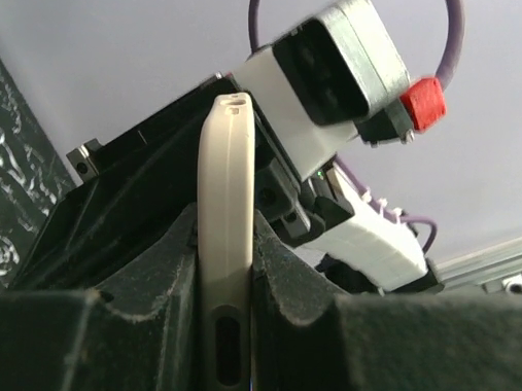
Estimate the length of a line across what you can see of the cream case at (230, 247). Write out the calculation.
Real size ≈ 1.2 cm
Opposite edges: (198, 247), (252, 247)
Size in the image = 252 - 198 = 54 px
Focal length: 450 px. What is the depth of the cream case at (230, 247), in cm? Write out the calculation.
Distance = focal length × real size / size in the image = 450 × 1.2 / 54 = 10.0 cm
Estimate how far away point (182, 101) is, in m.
0.195
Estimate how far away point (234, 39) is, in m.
0.698
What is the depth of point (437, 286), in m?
0.457
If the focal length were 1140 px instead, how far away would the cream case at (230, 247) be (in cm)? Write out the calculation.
Distance = focal length × real size / size in the image = 1140 × 1.2 / 54 = 25.3 cm
